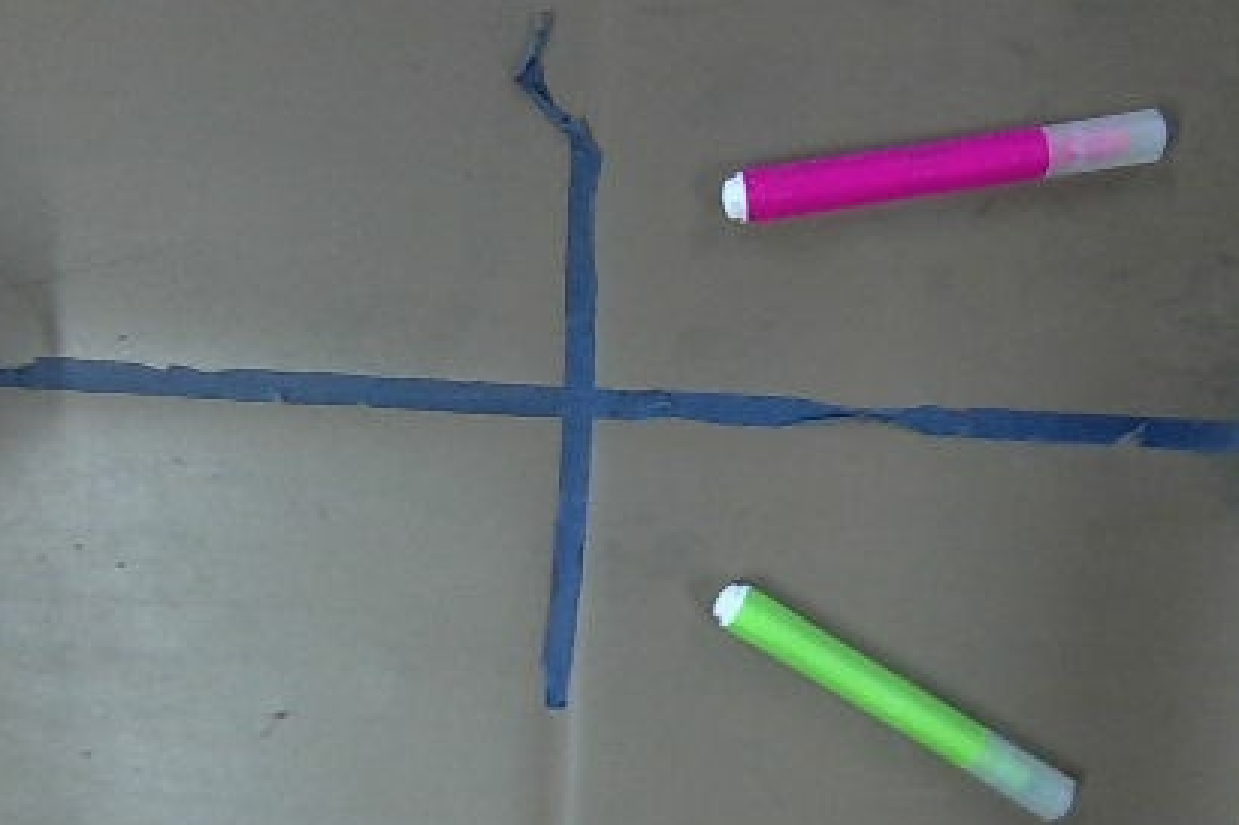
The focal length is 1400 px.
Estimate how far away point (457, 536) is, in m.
0.456
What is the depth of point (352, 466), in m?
0.453
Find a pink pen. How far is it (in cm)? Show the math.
Position in the image: (932, 167)
Edges: (722, 199), (1168, 134)
Size in pixels = √((1168 − 722)² + (199 − 134)²) = 451 px
Real size ≈ 13.6 cm
Distance from the camera = focal length × real size / size in pixels = 1400 × 13.6 / 451 = 42.2 cm
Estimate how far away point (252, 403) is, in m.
0.450
